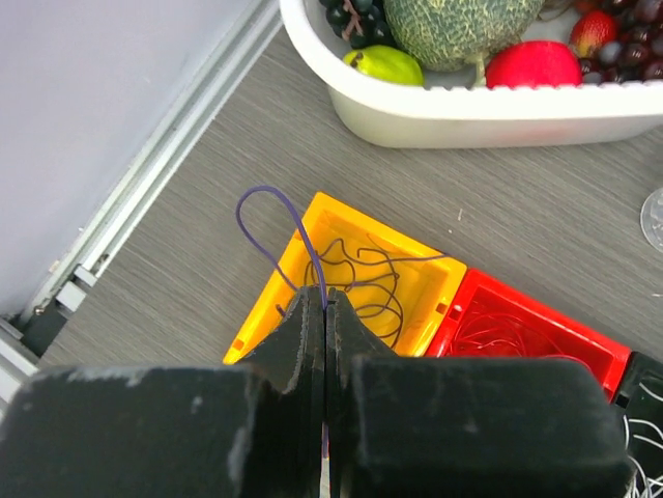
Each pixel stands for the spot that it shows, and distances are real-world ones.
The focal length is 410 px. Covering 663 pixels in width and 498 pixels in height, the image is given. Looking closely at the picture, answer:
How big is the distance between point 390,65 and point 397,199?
11.4 cm

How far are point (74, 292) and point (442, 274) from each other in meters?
0.345

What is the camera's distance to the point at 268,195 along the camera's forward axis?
0.375 metres

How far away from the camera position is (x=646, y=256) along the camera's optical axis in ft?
1.140

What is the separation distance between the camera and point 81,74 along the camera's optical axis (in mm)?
323

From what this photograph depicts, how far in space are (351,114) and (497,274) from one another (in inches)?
7.27

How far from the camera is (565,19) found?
1.188 feet

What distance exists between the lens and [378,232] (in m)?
0.286

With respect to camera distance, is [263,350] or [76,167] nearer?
[263,350]

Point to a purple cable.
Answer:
(312, 250)

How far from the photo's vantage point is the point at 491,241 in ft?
1.172

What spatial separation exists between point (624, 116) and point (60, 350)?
466mm

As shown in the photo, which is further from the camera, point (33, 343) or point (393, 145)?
point (33, 343)

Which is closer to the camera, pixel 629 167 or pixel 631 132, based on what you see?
pixel 631 132

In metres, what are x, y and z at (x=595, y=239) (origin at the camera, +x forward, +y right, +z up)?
(0.352, 0.229, 0.011)

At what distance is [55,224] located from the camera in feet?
1.292

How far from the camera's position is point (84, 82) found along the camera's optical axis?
0.329 meters

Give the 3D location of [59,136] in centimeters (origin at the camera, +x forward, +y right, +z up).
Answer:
(33.9, -23.0, 9.7)
